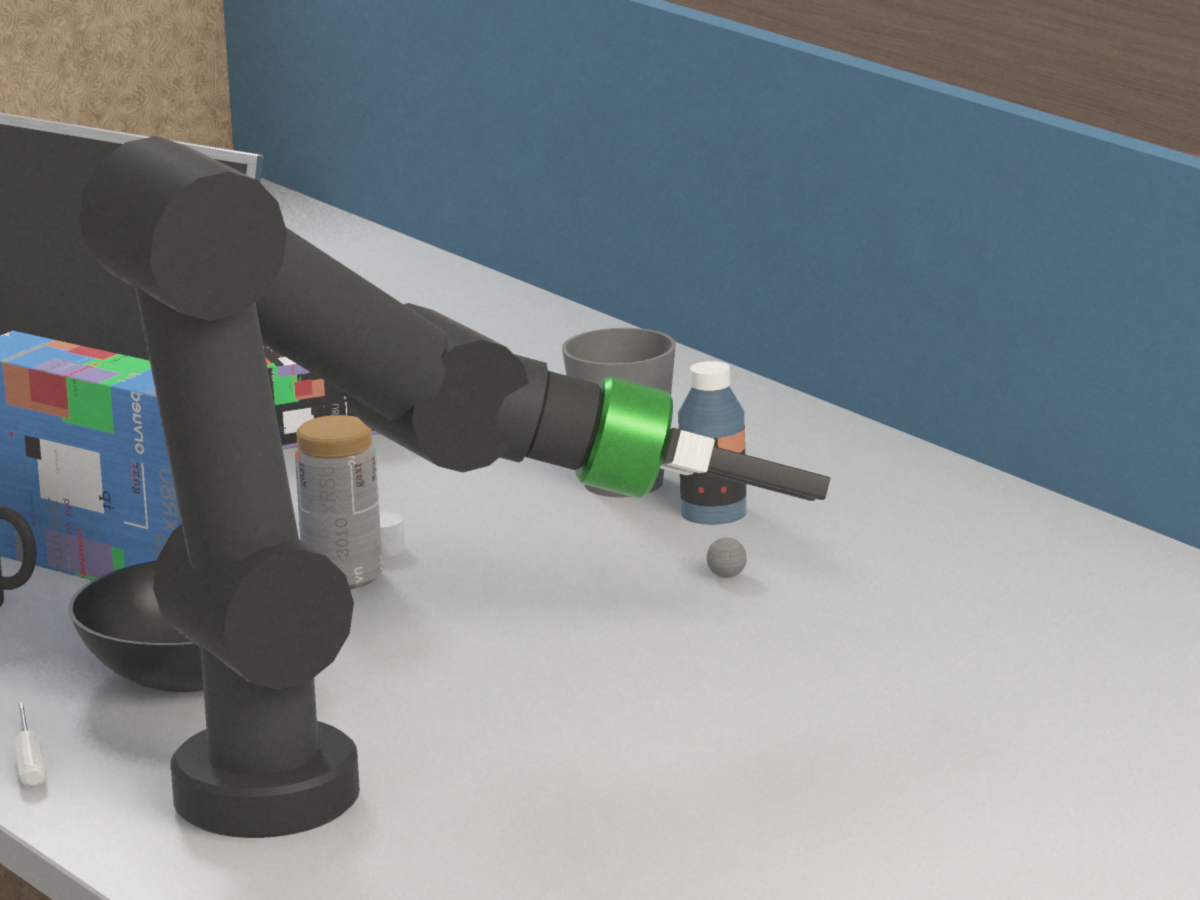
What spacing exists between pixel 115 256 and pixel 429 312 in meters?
0.36

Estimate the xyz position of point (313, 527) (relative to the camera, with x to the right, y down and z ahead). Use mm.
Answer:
(-210, 57, 3051)

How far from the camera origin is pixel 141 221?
2.52 meters

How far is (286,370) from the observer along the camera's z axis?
3336 mm

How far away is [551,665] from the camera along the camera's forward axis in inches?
115.02

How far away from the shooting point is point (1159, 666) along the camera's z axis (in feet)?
9.46

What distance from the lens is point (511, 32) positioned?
12.049ft

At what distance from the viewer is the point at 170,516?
119.35 inches

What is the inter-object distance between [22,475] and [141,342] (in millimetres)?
357

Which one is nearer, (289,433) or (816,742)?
(816,742)

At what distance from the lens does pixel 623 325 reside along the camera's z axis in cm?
362.4

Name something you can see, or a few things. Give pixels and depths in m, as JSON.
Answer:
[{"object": "ball", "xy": [726, 557], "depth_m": 3.047}, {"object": "bottle", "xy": [727, 429], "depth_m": 3.143}]

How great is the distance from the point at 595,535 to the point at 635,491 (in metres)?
0.29

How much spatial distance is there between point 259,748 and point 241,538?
0.15 meters

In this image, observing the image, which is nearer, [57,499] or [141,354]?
[57,499]

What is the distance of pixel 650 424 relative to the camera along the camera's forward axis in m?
2.85

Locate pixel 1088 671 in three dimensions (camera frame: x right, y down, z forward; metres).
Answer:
(0.339, 0.154, 2.878)
